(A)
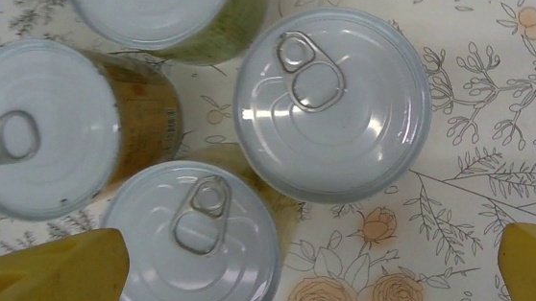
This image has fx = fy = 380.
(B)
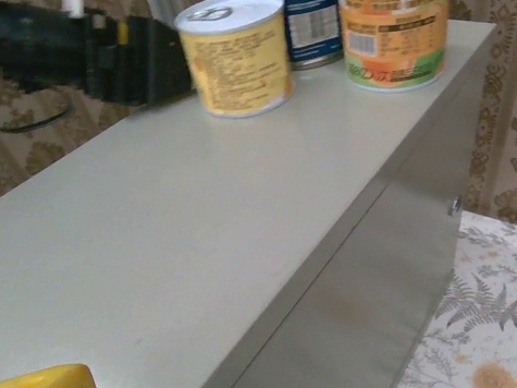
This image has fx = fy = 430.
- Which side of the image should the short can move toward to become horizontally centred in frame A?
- Right
